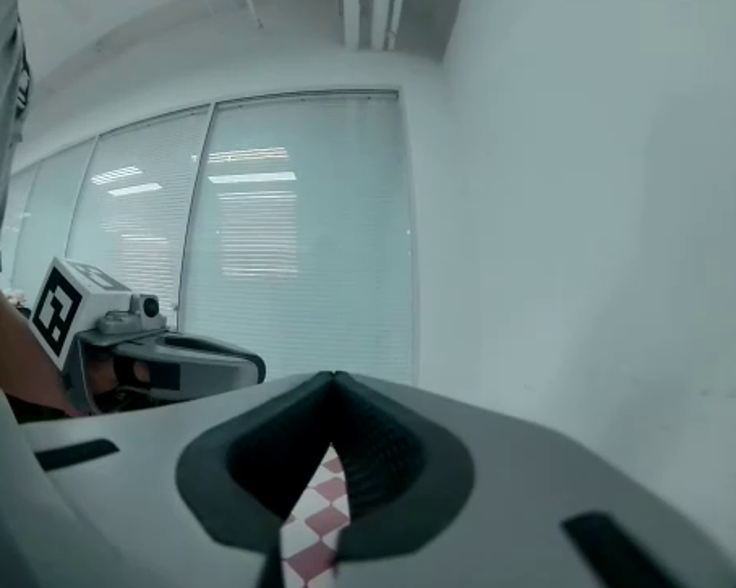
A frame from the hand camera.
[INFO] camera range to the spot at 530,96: 55cm
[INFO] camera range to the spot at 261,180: 100cm
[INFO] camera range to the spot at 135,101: 92cm
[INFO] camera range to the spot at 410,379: 102cm
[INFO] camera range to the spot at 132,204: 95cm
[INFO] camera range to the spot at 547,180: 59cm
